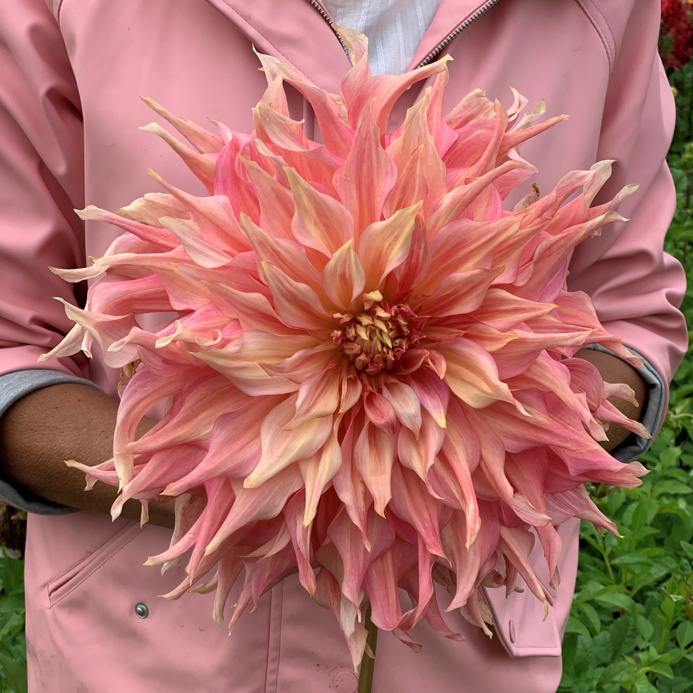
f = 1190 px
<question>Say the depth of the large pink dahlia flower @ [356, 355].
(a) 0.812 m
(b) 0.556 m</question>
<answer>b</answer>
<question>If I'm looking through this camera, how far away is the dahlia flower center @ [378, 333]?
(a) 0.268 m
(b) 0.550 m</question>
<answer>b</answer>
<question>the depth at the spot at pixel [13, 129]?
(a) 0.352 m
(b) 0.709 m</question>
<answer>b</answer>
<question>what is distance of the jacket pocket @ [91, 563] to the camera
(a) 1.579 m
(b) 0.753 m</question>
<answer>b</answer>
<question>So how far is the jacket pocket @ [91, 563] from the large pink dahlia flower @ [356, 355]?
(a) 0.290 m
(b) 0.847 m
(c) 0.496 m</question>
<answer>a</answer>
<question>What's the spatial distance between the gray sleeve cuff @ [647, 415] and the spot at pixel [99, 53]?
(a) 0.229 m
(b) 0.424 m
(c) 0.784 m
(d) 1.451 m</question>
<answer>b</answer>
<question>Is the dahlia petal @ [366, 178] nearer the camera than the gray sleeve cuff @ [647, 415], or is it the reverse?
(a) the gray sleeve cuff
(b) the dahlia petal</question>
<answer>b</answer>
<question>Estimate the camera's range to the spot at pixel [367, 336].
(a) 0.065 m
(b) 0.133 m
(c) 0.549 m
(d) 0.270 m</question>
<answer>c</answer>
